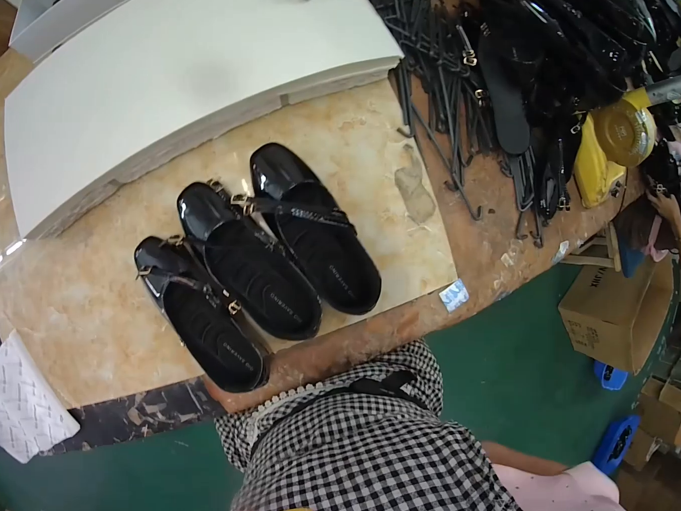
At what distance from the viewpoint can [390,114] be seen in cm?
38.8

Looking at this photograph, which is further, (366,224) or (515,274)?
(515,274)

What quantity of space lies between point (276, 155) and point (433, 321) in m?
0.309

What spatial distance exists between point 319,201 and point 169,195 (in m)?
0.193

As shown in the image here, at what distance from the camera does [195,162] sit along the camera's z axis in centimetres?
34.7

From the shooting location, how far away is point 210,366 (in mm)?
330

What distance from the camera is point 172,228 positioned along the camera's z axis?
1.140 feet

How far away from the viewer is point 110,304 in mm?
334

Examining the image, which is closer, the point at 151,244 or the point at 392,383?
the point at 151,244

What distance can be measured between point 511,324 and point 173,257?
1.443m

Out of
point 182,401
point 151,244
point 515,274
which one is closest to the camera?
point 151,244

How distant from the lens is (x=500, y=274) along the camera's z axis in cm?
44.1

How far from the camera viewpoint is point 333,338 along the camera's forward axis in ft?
1.296

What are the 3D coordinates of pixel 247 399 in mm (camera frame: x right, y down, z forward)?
(-126, 199, 378)

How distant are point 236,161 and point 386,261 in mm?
230

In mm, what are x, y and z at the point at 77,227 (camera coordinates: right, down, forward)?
(-366, -46, 314)

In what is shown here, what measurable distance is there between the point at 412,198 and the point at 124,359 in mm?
462

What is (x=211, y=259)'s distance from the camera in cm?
34.6

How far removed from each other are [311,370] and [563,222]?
0.535 meters

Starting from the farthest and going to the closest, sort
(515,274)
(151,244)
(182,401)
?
1. (515,274)
2. (182,401)
3. (151,244)

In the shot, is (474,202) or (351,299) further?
(474,202)

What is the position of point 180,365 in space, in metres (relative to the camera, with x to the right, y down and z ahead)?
(-0.216, 0.150, 0.360)

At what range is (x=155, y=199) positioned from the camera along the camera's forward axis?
1.119 feet
